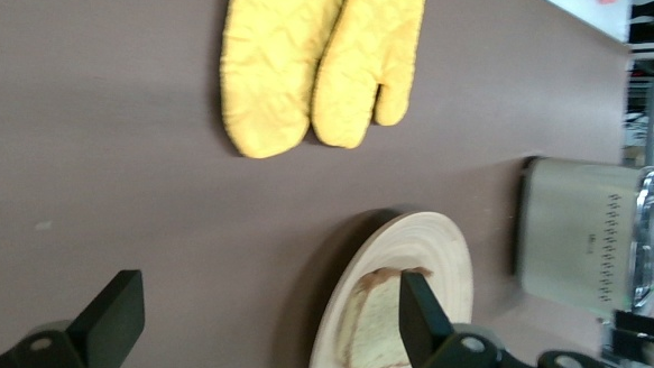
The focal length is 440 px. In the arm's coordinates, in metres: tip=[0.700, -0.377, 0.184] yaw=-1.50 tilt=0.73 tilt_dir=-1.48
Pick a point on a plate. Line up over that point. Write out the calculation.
Plate: at (423, 239)
Going straight down, the gripper lands at: (107, 209)
Offset right in the picture ~ 0.354 m
Offset up in the picture ~ -0.096 m
Picture right, in the arm's axes = (cos(yaw), sin(yaw)) = (cos(-1.50), sin(-1.50)) = (0.071, -0.997)
Picture up, in the arm's axes = (-sin(yaw), cos(yaw)) = (0.997, 0.071)
Move = offset right * picture right + offset up * picture up = 0.354 * (0.071, -0.997) + (-0.096) * (0.997, 0.071) = (-0.071, -0.360) m
Target = tip + move = (0.700, -0.377) + (-0.071, -0.360) = (0.629, -0.737) m
Distance to move = sqrt((-0.071)**2 + (-0.360)**2) = 0.367 m
Lined up before moving (within 0.02 m)? 0.367 >= 0.02, so no
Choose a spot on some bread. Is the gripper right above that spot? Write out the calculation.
Bread: at (370, 347)
Going straight down, the gripper lands at: (107, 209)
Offset right in the picture ~ 0.251 m
Offset up in the picture ~ -0.190 m
Picture right, in the arm's axes = (cos(yaw), sin(yaw)) = (cos(-1.50), sin(-1.50)) = (0.071, -0.997)
Picture up, in the arm's axes = (-sin(yaw), cos(yaw)) = (0.997, 0.071)
Move = offset right * picture right + offset up * picture up = 0.251 * (0.071, -0.997) + (-0.190) * (0.997, 0.071) = (-0.172, -0.264) m
Target = tip + move = (0.700, -0.377) + (-0.172, -0.264) = (0.528, -0.641) m
Distance to move = sqrt((-0.172)**2 + (-0.264)**2) = 0.315 m
Lined up (within 0.02 m)? 0.315 >= 0.02, so no
